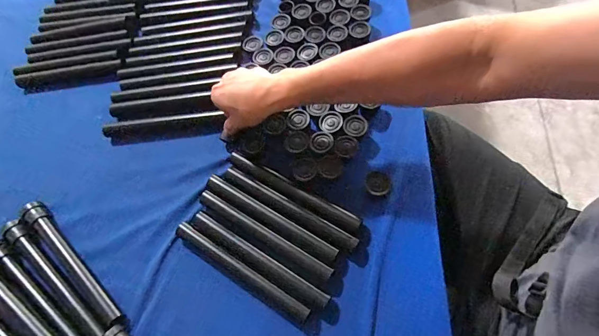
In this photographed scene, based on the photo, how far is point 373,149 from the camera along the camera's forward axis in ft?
1.654

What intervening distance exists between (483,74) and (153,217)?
1.550 feet

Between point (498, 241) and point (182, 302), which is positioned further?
point (498, 241)

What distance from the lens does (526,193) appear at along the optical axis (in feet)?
1.808

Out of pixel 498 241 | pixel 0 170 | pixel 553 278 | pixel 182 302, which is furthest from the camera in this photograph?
pixel 0 170

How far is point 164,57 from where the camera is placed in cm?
63.2

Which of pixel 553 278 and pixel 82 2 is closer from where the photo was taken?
pixel 553 278

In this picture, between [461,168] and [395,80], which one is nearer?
[395,80]

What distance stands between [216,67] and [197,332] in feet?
1.364

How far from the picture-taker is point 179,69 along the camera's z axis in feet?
2.019

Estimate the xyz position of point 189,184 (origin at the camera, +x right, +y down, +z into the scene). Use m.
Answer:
(-0.170, 0.025, 0.533)

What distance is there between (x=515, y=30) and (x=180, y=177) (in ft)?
1.525

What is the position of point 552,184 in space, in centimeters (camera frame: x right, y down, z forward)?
(84.6, 5.4, 115.5)

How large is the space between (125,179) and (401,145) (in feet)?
1.439

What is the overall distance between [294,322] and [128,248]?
270 mm

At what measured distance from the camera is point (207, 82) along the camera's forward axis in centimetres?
58.6

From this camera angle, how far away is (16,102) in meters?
0.642

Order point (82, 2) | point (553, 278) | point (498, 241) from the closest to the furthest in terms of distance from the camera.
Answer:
point (553, 278)
point (498, 241)
point (82, 2)

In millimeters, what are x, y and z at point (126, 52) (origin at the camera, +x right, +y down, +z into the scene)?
(-322, -215, 641)

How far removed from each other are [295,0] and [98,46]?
385 millimetres

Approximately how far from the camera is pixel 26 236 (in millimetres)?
514

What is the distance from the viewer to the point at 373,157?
49.7cm

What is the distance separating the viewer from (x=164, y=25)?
0.658 meters
